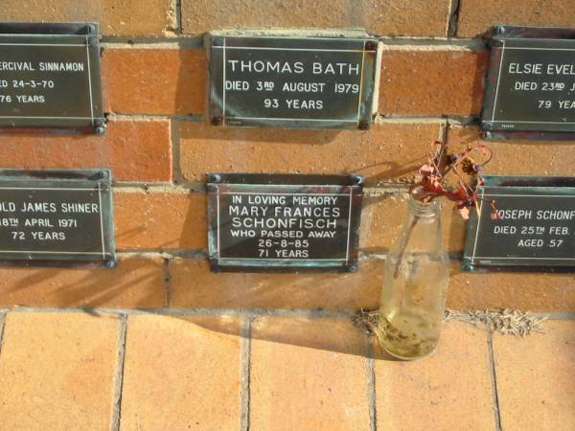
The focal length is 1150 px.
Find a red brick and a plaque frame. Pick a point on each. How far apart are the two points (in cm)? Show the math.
Red brick: at (308, 149), depth ≈ 99.2 cm
Plaque frame: at (292, 44), depth ≈ 95.0 cm
Offset in the image plane ≈ 8.5 cm
Depth offset = 99.2 - 95.0 = 4.2 cm
Distance = sqrt(offset in the image plane^2 + depth offset^2) = sqrt(8.5^2 + 4.2^2) = 9.5 cm
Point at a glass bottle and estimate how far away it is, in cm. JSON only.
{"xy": [415, 285], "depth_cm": 101.3}
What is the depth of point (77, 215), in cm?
101.3
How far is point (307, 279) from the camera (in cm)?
104.7
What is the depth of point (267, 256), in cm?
103.0
